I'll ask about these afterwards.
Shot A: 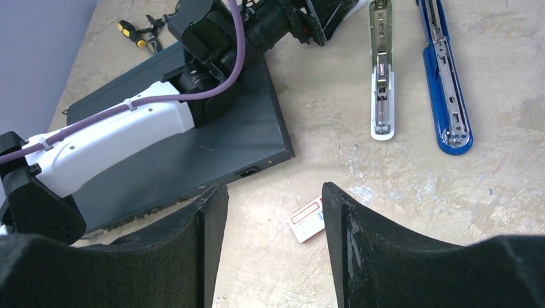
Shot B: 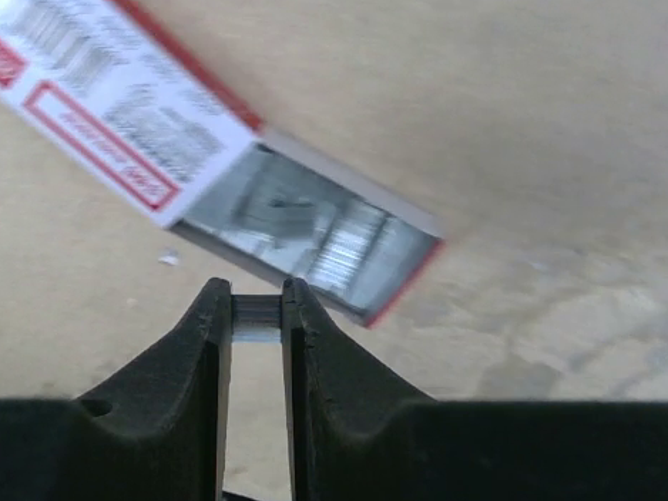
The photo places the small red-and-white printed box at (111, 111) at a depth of 0.14m.
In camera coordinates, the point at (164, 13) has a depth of 0.15m.
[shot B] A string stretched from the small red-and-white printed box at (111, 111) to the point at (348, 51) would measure 0.06m.
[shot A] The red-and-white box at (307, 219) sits 0.37m from the camera.
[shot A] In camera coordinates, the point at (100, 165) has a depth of 0.33m.
